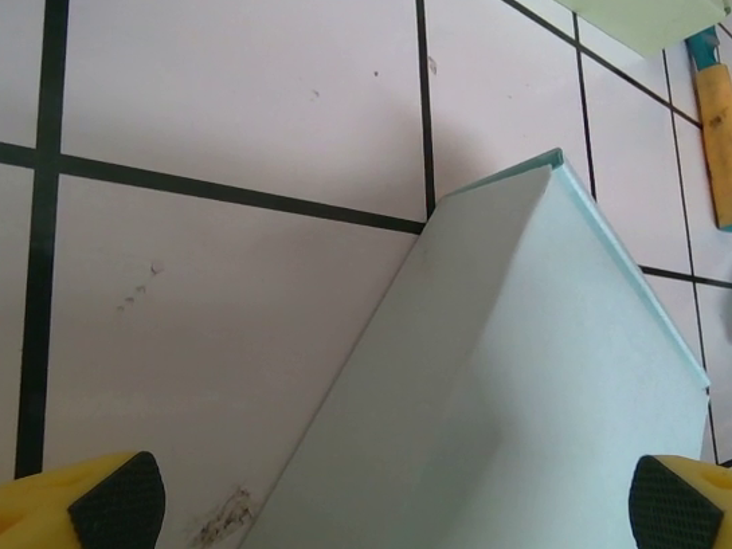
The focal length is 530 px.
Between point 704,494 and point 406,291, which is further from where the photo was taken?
point 406,291

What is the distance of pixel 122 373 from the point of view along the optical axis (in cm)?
10.2

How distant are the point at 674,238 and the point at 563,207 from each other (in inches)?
7.29

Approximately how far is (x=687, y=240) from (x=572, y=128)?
0.380 feet

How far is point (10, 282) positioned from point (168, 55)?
2.28 inches

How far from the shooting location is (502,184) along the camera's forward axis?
0.141 meters

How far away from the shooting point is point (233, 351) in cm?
11.7

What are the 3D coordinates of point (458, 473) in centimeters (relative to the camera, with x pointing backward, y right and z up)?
(-9.5, 1.7, -3.6)

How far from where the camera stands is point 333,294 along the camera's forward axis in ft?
0.443

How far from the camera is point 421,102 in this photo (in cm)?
16.7

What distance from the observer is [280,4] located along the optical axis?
0.139 m

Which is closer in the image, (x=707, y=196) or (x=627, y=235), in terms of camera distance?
(x=627, y=235)

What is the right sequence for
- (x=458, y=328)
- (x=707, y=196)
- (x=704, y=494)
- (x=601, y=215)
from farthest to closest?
(x=707, y=196)
(x=601, y=215)
(x=458, y=328)
(x=704, y=494)

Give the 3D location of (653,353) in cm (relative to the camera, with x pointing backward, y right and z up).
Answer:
(-14.7, 8.2, -2.3)

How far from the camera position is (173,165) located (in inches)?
4.53

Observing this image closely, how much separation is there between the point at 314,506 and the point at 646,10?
0.849 feet

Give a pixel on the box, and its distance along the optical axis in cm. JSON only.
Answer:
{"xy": [498, 406], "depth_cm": 10.4}

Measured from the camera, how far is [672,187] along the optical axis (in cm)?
28.1
